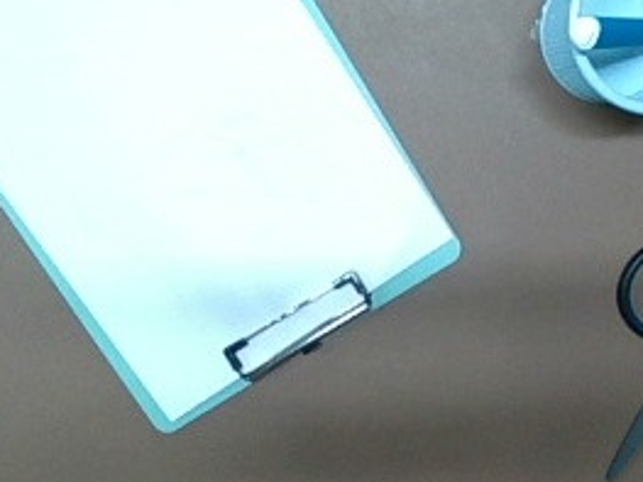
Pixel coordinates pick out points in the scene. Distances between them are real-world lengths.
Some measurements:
The distance from the spot at pixel 306,448 to the spot at pixel 358,378 is 57 mm.
The vector from the spot at pixel 399,419 to the spot at pixel 6,307 has a length of 252 mm.
As far as I can tell, the spot at pixel 453,275 is 576 mm from the camera.
